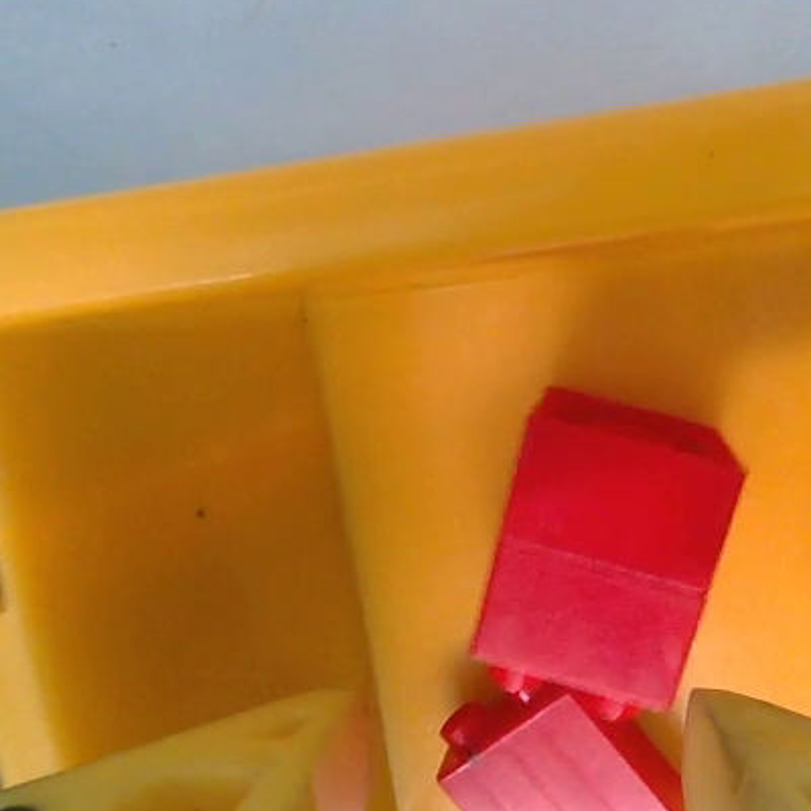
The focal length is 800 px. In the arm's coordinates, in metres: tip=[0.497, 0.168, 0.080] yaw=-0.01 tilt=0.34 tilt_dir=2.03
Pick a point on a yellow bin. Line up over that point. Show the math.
Yellow bin: at (134, 463)
Where the gripper would land: (552, 641)
Offset right in the picture ≈ -0.050 m
Offset up in the picture ≈ 0.029 m
Picture right, in the arm's axes = (cos(yaw), sin(yaw)) = (cos(-0.01), sin(-0.01)) = (1.000, -0.010)
Picture up, in the arm's axes = (-sin(yaw), cos(yaw)) = (0.010, 1.000)
Move = offset right × picture right + offset up × picture up = -0.050 × (1.000, -0.010) + 0.029 × (0.010, 1.000) = (-0.050, 0.030) m
Target = tip + move = (0.497, 0.168) + (-0.050, 0.030) = (0.447, 0.198) m
Length of the move = √((-0.050)² + 0.030²) = 0.058 m
Lined up before moving (within 0.02 m)? 0.058 ≥ 0.02, so no
